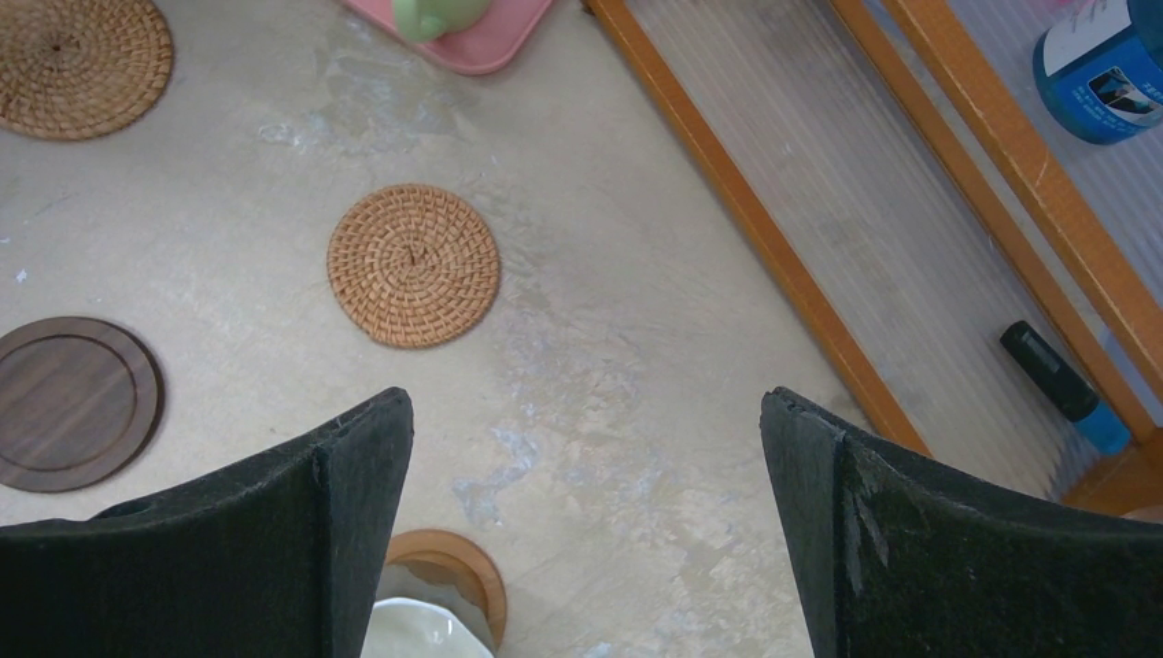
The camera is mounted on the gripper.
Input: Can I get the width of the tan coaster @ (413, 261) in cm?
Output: roughly 9.6 centimetres
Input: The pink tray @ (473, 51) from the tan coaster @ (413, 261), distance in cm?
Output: roughly 14.4 centimetres
